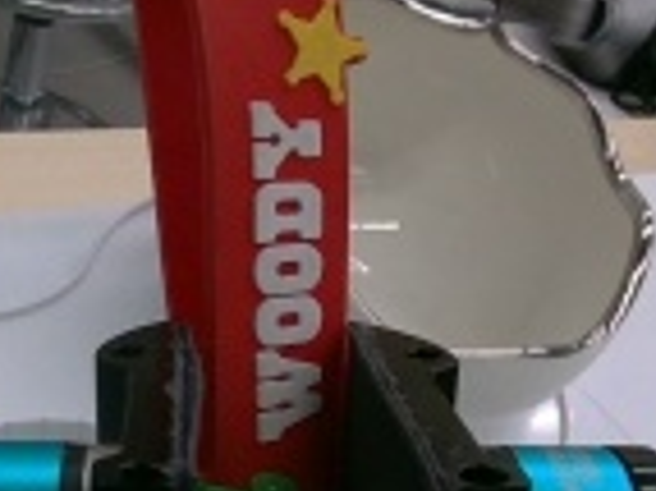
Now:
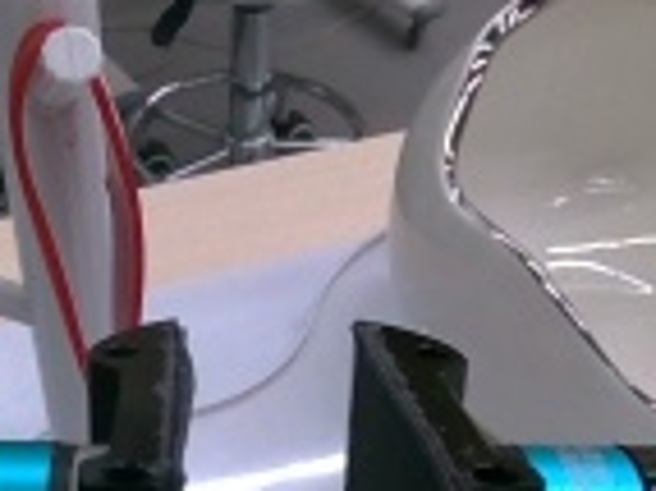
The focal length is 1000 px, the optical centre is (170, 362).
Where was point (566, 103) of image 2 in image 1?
hidden
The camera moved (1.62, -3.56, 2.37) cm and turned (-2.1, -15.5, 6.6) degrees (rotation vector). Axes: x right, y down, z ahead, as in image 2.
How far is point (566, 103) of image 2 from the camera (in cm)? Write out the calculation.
In image 1: hidden, so can't triangulate
Depth ≈ 26.0 cm
